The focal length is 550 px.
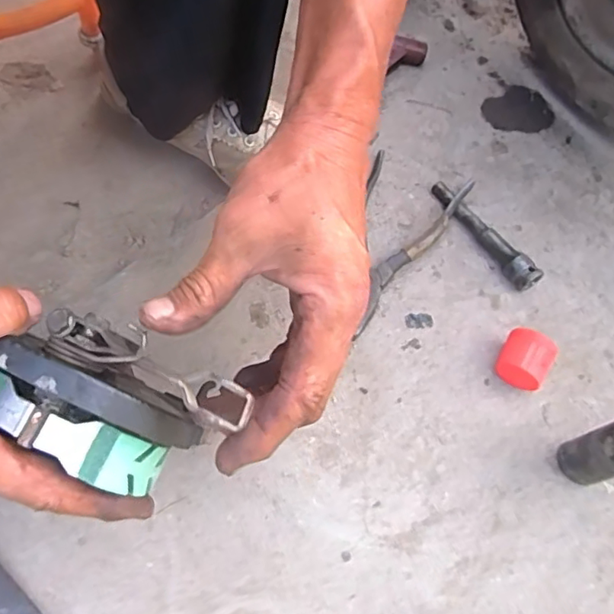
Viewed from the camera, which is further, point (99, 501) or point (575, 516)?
point (575, 516)

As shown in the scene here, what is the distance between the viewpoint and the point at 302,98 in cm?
25.3

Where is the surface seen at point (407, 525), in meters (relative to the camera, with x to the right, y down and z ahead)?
(0.064, 0.140, 0.390)

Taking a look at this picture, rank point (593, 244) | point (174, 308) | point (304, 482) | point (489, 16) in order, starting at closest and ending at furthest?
point (174, 308) → point (304, 482) → point (593, 244) → point (489, 16)

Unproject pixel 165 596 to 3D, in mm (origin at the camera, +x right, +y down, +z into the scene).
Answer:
(-88, 172, 352)

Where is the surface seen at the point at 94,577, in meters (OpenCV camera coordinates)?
(-0.131, 0.161, 0.346)

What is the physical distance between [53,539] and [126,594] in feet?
0.192

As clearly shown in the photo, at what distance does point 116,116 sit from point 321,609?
445 mm

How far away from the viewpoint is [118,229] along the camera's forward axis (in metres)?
0.464

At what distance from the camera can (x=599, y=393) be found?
0.453m

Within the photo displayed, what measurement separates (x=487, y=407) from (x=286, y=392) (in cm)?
24.9

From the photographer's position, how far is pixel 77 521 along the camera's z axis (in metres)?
0.364

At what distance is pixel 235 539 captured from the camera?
373 mm

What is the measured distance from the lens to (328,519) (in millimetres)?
384

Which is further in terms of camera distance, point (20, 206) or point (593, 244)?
point (593, 244)

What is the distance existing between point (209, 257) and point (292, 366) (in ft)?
0.198

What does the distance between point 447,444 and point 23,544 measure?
29.0 cm

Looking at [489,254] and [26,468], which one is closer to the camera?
[26,468]

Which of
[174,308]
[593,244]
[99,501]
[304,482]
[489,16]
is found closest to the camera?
[174,308]

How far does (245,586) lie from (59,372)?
0.203 meters

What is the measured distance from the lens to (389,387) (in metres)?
0.424

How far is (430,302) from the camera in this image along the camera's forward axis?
463 mm

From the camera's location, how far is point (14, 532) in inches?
13.90
